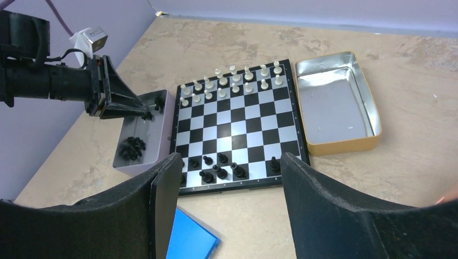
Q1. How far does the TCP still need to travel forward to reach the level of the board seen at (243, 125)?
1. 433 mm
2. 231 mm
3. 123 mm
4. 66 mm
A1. 2

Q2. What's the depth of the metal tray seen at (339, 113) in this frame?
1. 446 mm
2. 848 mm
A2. 1

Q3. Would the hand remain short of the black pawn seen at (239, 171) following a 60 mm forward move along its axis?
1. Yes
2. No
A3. 1

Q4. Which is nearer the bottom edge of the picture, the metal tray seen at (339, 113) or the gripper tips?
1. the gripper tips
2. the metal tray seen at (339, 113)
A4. 1

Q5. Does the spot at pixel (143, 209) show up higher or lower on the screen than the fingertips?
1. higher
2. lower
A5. 2

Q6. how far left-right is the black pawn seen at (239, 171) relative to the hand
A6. 13 mm to the right.

